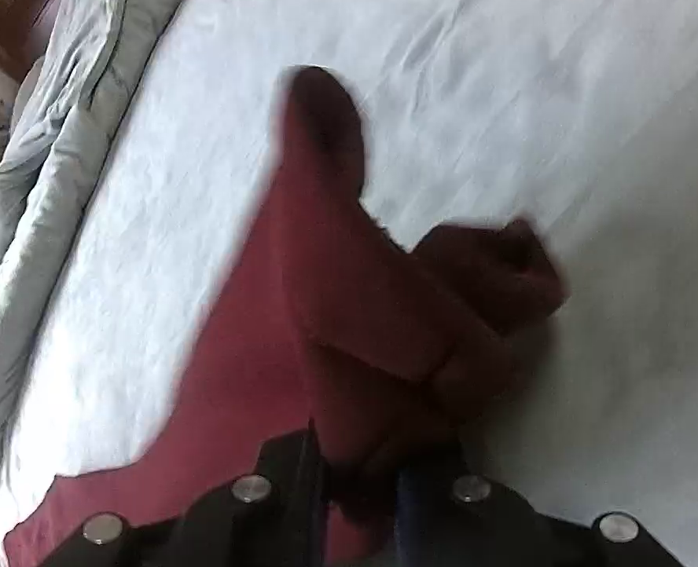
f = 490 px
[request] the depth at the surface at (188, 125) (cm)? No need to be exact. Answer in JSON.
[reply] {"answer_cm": 71}
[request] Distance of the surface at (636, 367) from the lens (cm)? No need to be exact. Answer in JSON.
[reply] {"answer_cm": 19}
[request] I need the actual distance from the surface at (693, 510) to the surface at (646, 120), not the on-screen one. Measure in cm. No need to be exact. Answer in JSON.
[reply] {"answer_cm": 20}
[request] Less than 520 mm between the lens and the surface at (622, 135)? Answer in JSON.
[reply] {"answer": true}
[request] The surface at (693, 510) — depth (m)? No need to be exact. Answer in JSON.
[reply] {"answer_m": 0.15}
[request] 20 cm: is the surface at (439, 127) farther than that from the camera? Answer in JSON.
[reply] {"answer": true}
